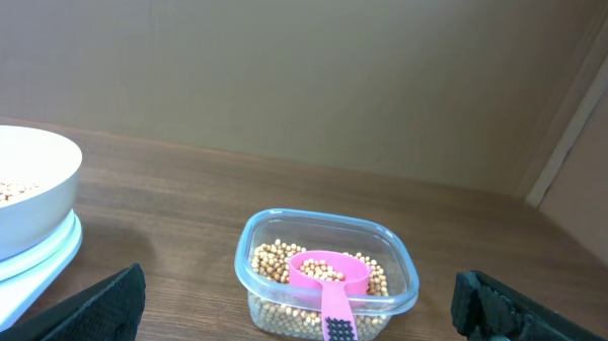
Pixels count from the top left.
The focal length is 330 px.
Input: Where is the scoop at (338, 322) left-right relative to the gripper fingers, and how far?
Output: right 0.8 inches
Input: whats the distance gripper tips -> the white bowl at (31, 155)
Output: about 14.9 inches
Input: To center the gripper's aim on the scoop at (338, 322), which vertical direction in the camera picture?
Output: down
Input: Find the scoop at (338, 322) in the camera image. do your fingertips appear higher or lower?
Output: higher
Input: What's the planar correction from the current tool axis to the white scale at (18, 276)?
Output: left 9.3 inches, down 4.9 inches
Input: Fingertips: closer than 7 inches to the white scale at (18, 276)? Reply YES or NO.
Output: NO
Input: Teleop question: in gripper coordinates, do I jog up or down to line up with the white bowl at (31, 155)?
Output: down
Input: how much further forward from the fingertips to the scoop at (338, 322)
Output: about 3.0 inches
